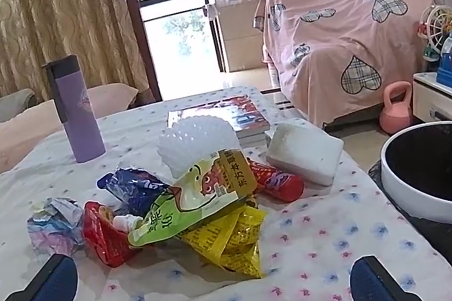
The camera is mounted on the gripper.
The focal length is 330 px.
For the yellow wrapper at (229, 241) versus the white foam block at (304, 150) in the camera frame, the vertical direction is down.
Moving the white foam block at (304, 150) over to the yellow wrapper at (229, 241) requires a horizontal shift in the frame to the left.
